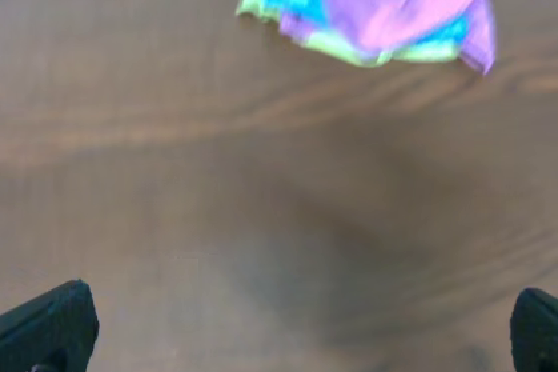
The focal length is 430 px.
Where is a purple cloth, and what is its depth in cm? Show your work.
Location: (390, 3)
Endpoints: (323, 6), (474, 2)
Size in the image = √((474 − 323)² + (6 − 2)²) = 151 px
Physical size ≈ 12.6 cm
Distance from the camera = focal length × physical size ÷ size in the image = 430 × 12.6 ÷ 151 = 35.9 cm
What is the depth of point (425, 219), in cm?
30.0
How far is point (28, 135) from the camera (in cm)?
33.2
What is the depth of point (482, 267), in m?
0.281
